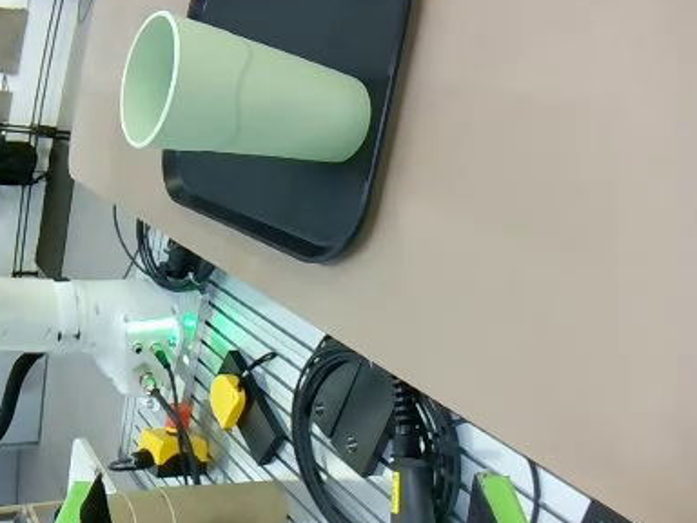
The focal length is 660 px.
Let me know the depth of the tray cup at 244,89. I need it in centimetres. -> roughly 38.9 centimetres
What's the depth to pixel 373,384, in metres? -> roughly 0.645 metres
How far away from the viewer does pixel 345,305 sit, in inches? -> roughly 19.0 inches
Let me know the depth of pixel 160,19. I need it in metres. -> roughly 0.381 metres
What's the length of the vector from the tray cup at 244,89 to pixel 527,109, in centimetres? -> roughly 16.9 centimetres
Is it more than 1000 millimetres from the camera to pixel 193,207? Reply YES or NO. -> NO
